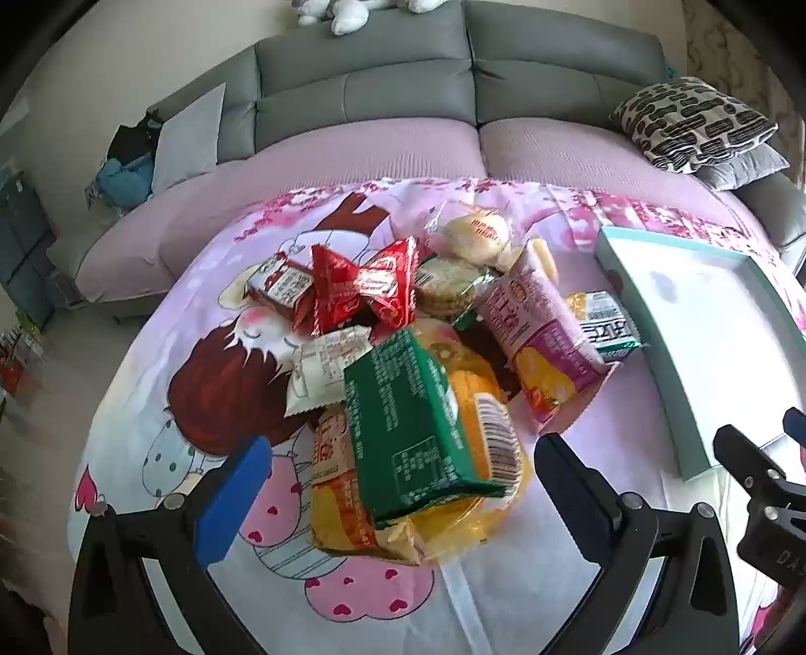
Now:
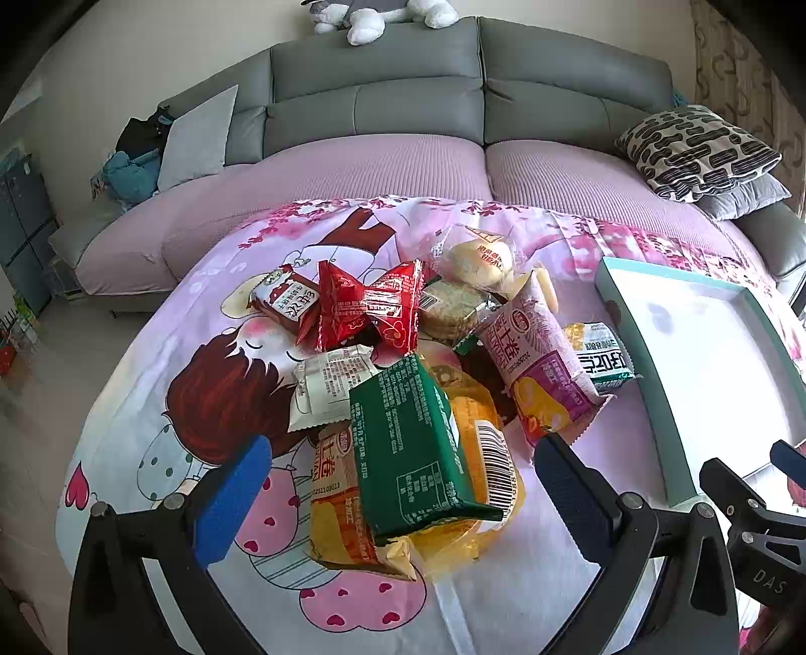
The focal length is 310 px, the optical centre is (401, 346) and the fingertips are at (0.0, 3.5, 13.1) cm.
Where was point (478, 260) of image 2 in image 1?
[473, 234]
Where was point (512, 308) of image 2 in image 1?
[509, 279]
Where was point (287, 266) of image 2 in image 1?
[281, 254]
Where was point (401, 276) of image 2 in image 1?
[395, 253]
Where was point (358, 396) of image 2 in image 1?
[353, 374]
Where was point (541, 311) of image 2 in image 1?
[539, 280]
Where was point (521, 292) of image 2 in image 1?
[517, 262]
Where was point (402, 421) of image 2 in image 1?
[396, 397]
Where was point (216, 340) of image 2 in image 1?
[215, 333]
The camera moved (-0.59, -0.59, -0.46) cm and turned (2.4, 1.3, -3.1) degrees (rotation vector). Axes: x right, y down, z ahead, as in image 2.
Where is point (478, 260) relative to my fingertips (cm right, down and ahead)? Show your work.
In image 1: (473, 234)
Lens distortion: small
Without the rotation = (473, 234) rotated by (-2.4, -1.3, 3.1) degrees = (470, 253)
Shift in x = 470 - 478 = -8 px, too small to triangulate
Depth by eye ≈ 23.7 cm
Right of the camera ≈ 6.2 cm
Down from the camera ≈ -7.0 cm
Offset = (right, down, depth) - fingertips = (6.2, -7.0, 23.7) - (0.0, 3.5, 13.1) = (6.2, -10.5, 10.6) cm
Between the fingers? no
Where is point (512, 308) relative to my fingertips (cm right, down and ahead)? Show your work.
In image 1: (509, 279)
Lens distortion: small
Without the rotation = (509, 279) rotated by (-2.4, -1.3, 3.1) degrees = (503, 299)
Shift in x = 503 - 512 = -9 px, too small to triangulate
Depth by eye ≈ 18.3 cm
Right of the camera ≈ 6.9 cm
Down from the camera ≈ -2.4 cm
Offset = (right, down, depth) - fingertips = (6.9, -2.4, 18.3) - (0.0, 3.5, 13.1) = (6.9, -5.9, 5.2) cm
Between the fingers? no
